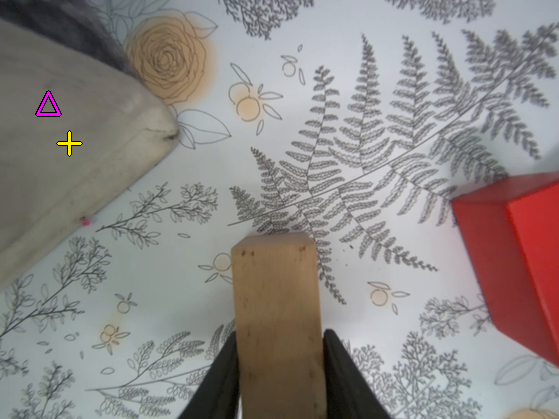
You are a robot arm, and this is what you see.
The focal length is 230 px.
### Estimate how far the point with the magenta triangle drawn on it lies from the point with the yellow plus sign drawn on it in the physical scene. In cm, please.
approximately 2.4cm

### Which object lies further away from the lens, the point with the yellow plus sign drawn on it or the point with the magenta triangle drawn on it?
the point with the yellow plus sign drawn on it

